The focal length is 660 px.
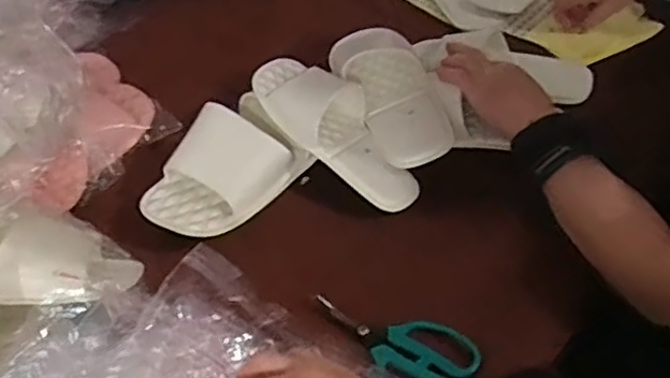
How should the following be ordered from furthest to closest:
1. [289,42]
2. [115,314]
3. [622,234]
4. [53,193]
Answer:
[289,42], [53,193], [622,234], [115,314]

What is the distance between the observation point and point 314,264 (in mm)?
646

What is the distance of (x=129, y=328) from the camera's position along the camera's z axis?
1.648 ft

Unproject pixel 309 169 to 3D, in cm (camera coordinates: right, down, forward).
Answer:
(-2.8, -2.2, 72.2)

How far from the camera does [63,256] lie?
562 mm

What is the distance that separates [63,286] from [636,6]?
799 mm

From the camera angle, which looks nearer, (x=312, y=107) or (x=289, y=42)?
(x=312, y=107)

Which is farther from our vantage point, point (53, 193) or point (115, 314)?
point (53, 193)

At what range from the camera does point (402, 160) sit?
2.358 ft

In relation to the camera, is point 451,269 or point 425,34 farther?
point 425,34

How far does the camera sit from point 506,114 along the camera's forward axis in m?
0.728

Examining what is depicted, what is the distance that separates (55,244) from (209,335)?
0.531ft

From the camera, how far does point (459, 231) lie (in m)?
0.680

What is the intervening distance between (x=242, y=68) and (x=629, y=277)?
1.751 ft

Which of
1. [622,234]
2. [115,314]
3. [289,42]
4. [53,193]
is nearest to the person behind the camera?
[115,314]

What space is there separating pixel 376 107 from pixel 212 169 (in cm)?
20.8

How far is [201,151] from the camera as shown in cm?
68.7

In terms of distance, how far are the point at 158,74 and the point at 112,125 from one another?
0.142m

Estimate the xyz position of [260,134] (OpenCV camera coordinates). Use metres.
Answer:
(-0.079, -0.057, 0.693)

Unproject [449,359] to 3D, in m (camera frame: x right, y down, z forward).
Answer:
(0.100, 0.149, 0.577)

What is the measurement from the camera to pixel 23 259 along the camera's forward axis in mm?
542

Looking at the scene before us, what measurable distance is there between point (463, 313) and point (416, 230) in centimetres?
10.2

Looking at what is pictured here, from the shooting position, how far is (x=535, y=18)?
91.2cm
